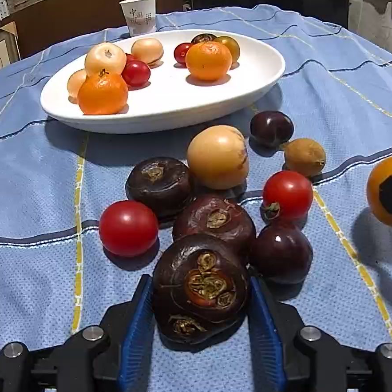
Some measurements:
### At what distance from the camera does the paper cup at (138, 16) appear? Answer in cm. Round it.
It's roughly 44 centimeters from the lens.

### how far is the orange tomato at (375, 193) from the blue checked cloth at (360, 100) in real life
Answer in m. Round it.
I'd say 0.20 meters.

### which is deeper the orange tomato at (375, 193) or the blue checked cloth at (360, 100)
My answer is the blue checked cloth.

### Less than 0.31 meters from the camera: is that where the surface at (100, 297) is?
Yes.

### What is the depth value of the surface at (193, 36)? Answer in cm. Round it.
It's about 34 centimeters away.

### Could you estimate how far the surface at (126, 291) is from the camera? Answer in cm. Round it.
Maybe 13 centimeters.

